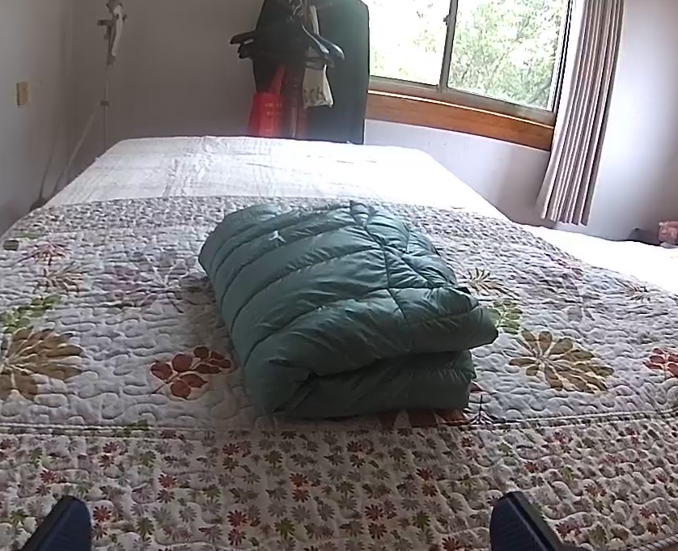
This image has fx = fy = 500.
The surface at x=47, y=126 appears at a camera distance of 1.80 meters.
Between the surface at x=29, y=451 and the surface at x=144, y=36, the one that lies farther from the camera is the surface at x=144, y=36.
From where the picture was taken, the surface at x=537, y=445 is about 0.41 meters away.
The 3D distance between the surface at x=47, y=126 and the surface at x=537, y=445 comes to 2.14 meters.
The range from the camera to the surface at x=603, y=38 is 2.11 meters.
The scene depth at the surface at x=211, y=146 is 1.39 meters.
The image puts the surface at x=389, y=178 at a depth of 1.25 meters.
